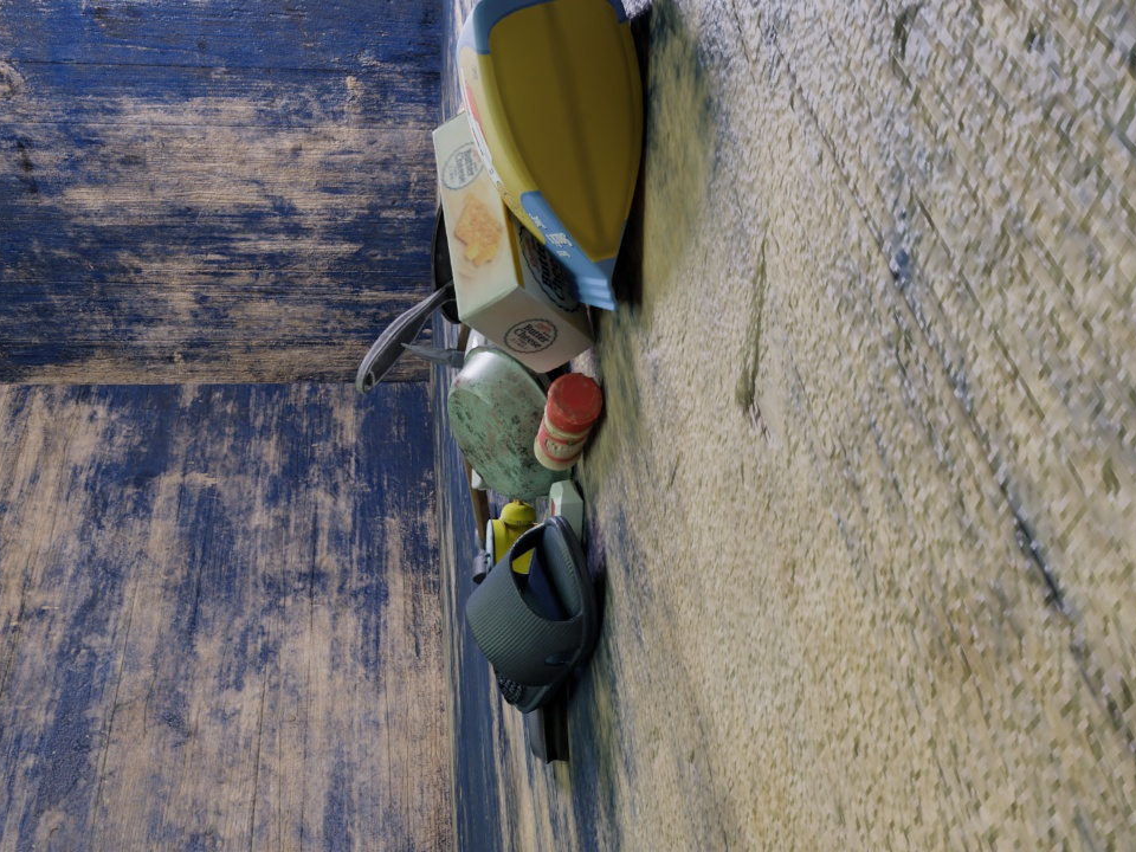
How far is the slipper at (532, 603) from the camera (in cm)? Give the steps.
Edge pixels: (562, 517), (522, 712)
Physical span parallel to the image plane ~ 16.7 cm
Span in the image = sqrt((562 - 522)**2 + (712 - 517)**2) = 199 px
Focal length ~ 1090 px
Distance from the camera = focal length * physical span / span in the image = 1090 * 16.7 / 199 = 91.5 cm
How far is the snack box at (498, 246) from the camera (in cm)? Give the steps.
Edge pixels: (433, 132), (577, 357)
Physical span parallel to the image plane ~ 21.5 cm
Span in the image = sqrt((577 - 433)**2 + (357 - 132)**2) = 267 px
Distance from the camera = focal length * physical span / span in the image = 1090 * 21.5 / 267 = 87.8 cm
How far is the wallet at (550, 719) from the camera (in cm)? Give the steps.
Edge pixels: (562, 685), (565, 761)
Physical span parallel to the image plane ~ 7.3 cm
Span in the image = sqrt((565 - 562)**2 + (761 - 685)**2) = 76 px
Distance from the camera = focal length * physical span / span in the image = 1090 * 7.3 / 76 = 104.7 cm
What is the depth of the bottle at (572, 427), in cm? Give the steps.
Edge pixels: (586, 375), (545, 468)
Physical span parallel to the image plane ~ 8.0 cm
Span in the image = sqrt((586 - 545)**2 + (468 - 375)**2) = 102 px
Distance from the camera = focal length * physical span / span in the image = 1090 * 8.0 / 102 = 85.5 cm
